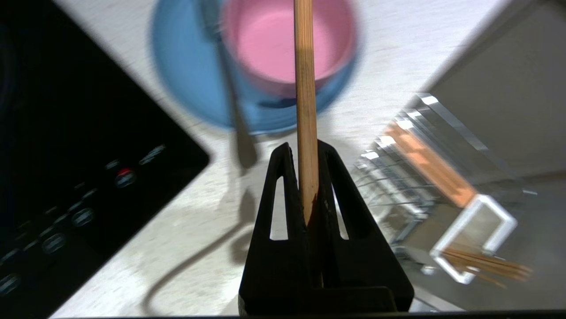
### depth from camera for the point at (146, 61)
29.7cm

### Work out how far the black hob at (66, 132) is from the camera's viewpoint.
27.3cm

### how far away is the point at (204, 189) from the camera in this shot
27.1cm

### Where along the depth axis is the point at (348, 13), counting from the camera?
27.3cm

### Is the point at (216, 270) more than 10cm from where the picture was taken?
yes

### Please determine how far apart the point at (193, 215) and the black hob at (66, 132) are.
14.6cm

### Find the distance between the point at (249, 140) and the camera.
28.3cm

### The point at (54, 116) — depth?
27.7cm

